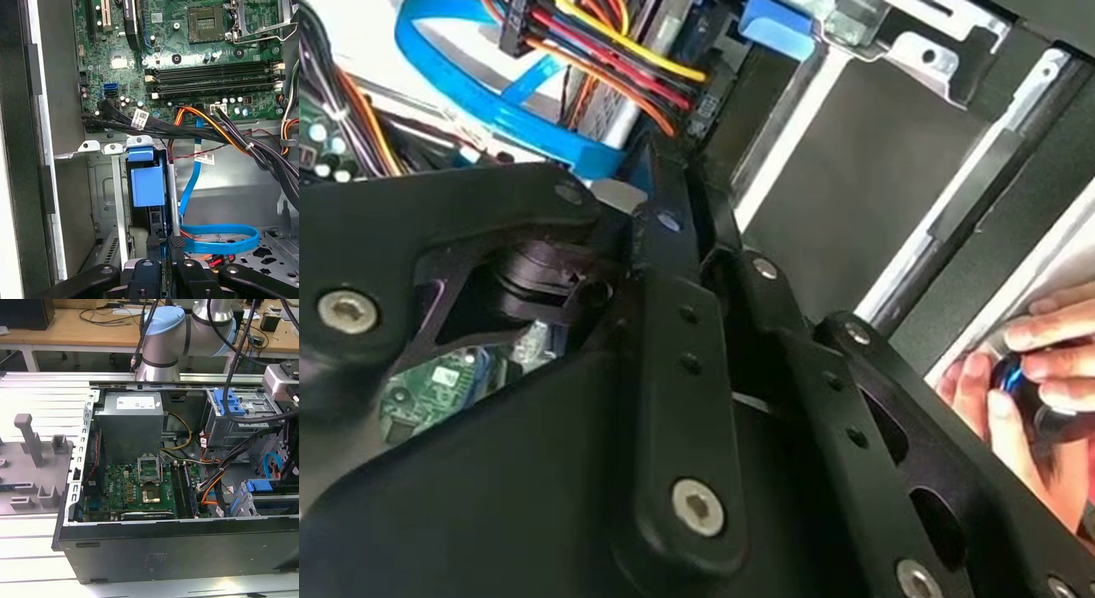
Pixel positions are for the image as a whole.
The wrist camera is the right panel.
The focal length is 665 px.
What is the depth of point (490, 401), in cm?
7.3
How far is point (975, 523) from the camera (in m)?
0.090
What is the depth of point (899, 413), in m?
0.106
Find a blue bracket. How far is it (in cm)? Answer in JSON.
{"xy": [777, 12], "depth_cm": 14.9}
